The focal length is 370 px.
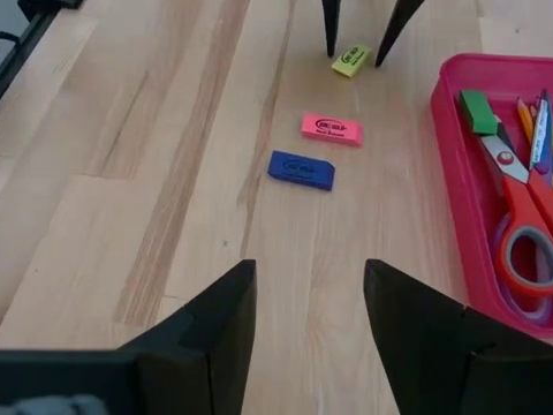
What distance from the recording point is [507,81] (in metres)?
0.32

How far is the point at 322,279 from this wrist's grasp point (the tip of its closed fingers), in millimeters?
143

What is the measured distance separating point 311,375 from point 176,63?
0.28m

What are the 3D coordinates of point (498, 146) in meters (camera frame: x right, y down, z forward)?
(0.169, -0.046, 0.283)

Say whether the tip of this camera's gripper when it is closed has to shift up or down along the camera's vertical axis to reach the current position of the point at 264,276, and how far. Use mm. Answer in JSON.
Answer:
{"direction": "down", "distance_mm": 26}

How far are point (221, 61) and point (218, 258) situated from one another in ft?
0.63

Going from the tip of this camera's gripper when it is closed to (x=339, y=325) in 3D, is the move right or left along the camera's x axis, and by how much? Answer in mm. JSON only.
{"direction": "right", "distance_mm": 29}

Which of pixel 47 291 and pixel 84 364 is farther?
pixel 47 291

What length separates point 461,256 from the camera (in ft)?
0.84

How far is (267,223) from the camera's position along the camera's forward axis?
266mm

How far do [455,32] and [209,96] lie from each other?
25.4cm

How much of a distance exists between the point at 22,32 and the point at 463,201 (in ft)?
1.39

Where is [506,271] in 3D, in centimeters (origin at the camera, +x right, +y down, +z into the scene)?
(14.1, 3.9, 22.8)

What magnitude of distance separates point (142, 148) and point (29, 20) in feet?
0.72

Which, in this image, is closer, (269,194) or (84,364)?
(84,364)

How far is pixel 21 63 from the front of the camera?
335mm

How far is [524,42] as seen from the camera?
0.37 m

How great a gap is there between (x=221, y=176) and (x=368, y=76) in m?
0.17

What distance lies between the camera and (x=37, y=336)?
0.23m

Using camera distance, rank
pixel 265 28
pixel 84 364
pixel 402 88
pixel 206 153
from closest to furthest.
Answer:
pixel 84 364 → pixel 206 153 → pixel 402 88 → pixel 265 28

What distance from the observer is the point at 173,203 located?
27.2cm

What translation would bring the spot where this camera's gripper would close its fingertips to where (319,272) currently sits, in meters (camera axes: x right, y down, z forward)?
(0.019, 0.024, 0.141)

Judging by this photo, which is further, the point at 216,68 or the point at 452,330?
the point at 216,68

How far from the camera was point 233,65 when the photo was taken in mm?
341

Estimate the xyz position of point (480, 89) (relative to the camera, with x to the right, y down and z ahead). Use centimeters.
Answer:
(17.6, -10.2, 32.2)

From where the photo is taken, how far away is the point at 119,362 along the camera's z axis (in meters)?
0.03

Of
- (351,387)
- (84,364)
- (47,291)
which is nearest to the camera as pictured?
(84,364)
